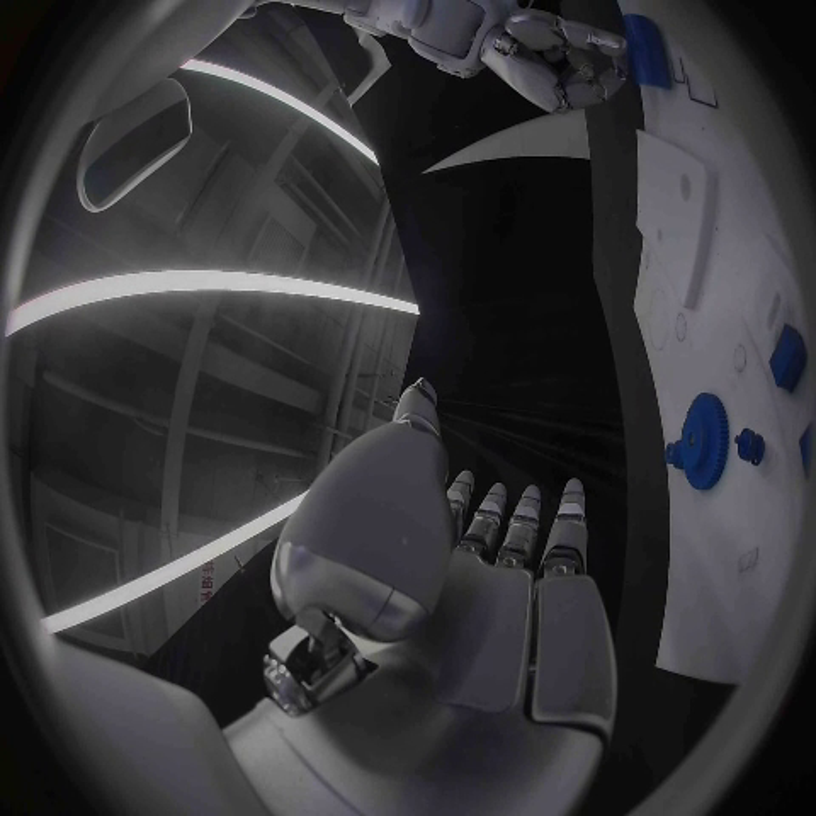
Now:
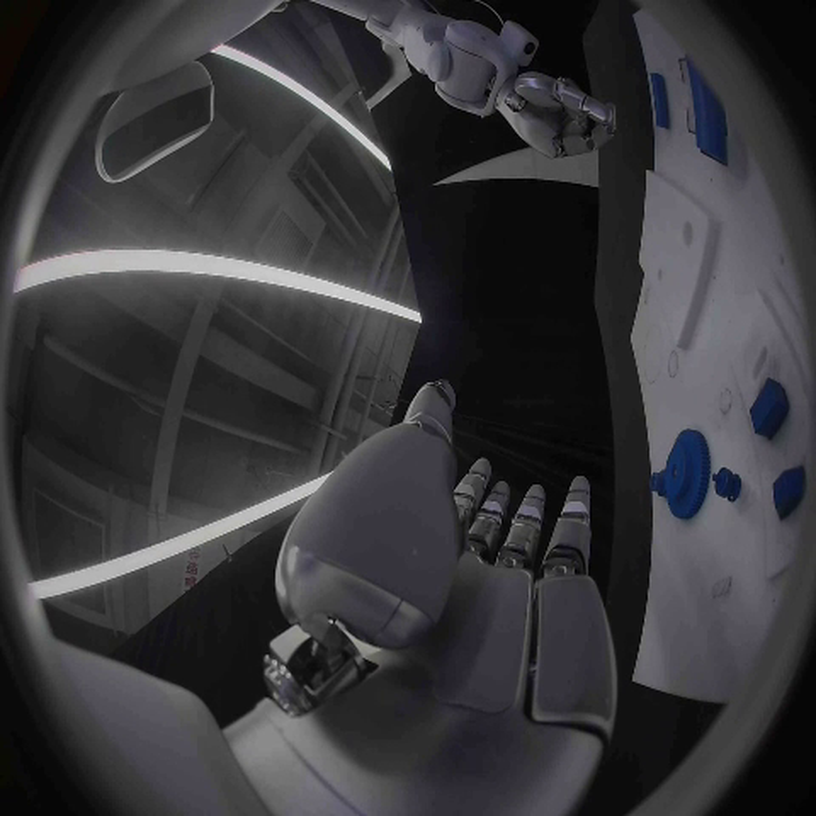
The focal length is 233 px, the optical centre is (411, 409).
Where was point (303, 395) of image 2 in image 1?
[306, 399]
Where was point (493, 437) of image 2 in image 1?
[499, 423]
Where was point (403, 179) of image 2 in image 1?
[391, 172]
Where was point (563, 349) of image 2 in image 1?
[564, 327]
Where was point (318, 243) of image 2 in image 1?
[311, 246]
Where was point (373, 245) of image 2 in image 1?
[366, 242]
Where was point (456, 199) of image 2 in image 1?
[446, 186]
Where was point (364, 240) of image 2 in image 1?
[357, 238]
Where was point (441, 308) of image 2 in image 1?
[437, 298]
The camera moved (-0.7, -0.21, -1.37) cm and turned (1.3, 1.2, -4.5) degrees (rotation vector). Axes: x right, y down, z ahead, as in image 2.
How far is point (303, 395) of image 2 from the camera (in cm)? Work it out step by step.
Same point in image 1: (306, 399)
Lens distortion: small
With the camera's turn undone = (306, 399) rotated by (-1.3, -1.2, 4.5) degrees = (301, 396)
Disparity in x = 301 − 303 = -2 px, too small to triangulate
Depth ≈ 218.3 cm
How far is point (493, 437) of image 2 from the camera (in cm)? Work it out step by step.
Same point in image 1: (499, 423)
Lens distortion: small
With the camera's turn undone = (499, 423) rotated by (-1.3, -1.2, 4.5) degrees = (492, 435)
Disparity in y = 435 − 437 = -2 px, too small to triangulate
Depth ≈ 111.9 cm
